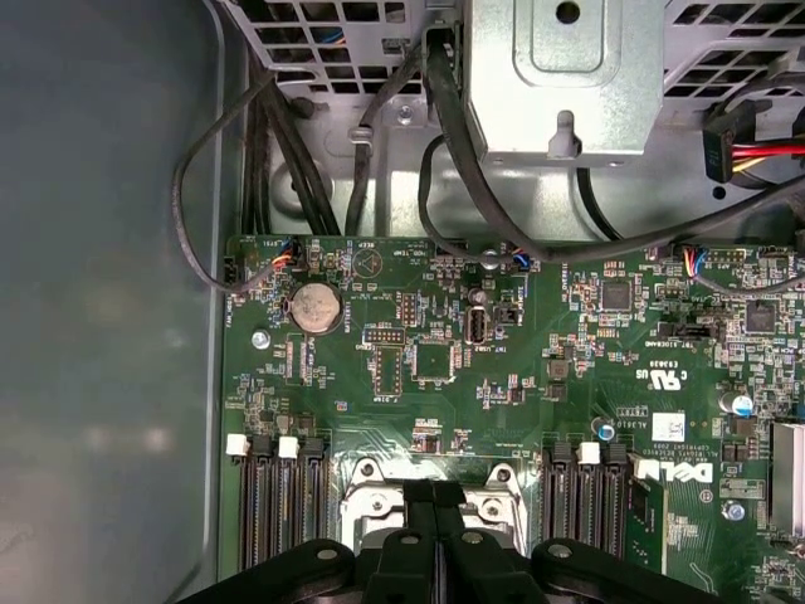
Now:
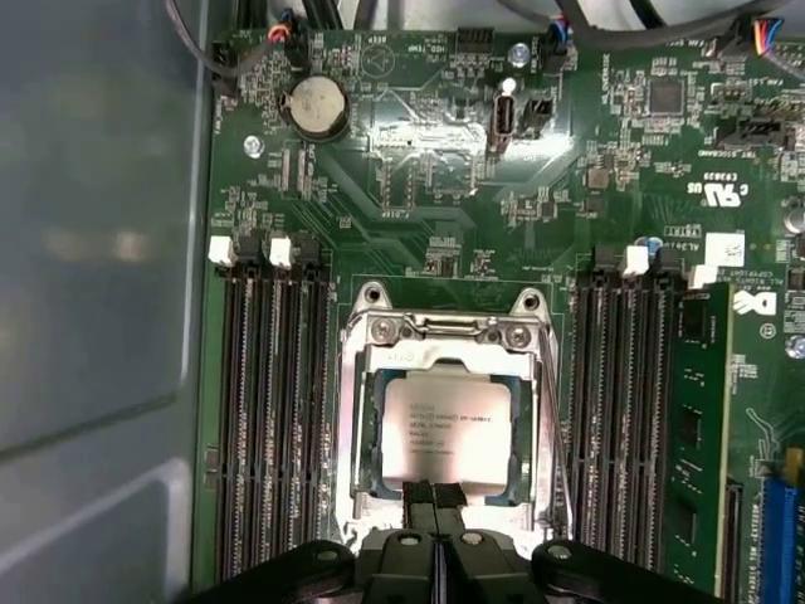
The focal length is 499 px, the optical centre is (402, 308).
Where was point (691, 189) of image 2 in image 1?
[639, 375]
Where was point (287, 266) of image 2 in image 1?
[293, 457]
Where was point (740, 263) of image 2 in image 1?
[681, 439]
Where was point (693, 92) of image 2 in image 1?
[639, 291]
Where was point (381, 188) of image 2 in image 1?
[373, 376]
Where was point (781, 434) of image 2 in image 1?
[720, 585]
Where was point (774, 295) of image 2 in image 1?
[710, 465]
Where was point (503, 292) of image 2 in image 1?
[480, 466]
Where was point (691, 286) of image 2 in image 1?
[636, 474]
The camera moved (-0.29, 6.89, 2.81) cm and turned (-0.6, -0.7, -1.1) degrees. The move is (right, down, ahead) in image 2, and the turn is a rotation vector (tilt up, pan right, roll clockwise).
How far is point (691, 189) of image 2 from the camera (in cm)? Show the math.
Match in image 1: (639, 375)
Lens distortion: small
With the camera's turn undone = (639, 375) rotated by (0.6, 0.7, 1.1) degrees = (645, 375)
Disparity in y = 375 − 189 = 186 px
Pixels from centre = 375 − 308 = 67 px
Depth = (focal length × move down − pixels from centre × move ahead) ÷ disparity = (499 × 6.89 − 67 × 2.81) ÷ 186 = (3438.11 − 188.27) ÷ 186 = 3249.84 ÷ 186 = 17.5 cm
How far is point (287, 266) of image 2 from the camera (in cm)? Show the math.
Match in image 1: (293, 457)
Lens distortion: small
With the camera's turn undone = (293, 457) rotated by (0.6, 0.7, 1.1) degrees = (297, 449)
Disparity in y = 449 − 266 = 183 px
Pixels from centre = 449 − 308 = 141 px
Depth = (focal length × move down − pixels from centre × move ahead) ÷ disparity = (499 × 6.89 − 141 × 2.81) ÷ 183 = (3438.11 − 396.21) ÷ 183 = 3041.9 ÷ 183 = 16.6 cm
